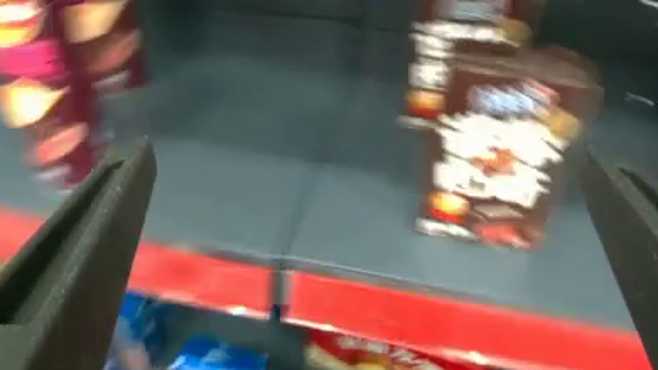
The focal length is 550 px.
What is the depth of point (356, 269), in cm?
40.4
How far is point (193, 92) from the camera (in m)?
0.572
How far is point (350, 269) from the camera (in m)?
0.403
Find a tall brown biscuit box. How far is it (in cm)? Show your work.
Pixel: (523, 98)
Endpoints: (438, 123), (563, 162)
Apparent size = √((563 - 438)² + (162 - 123)²) = 131 px
Physical size ≈ 8.8 cm
Distance from the camera = focal length · physical size / apparent size = 550 · 8.8 / 131 = 36.9 cm
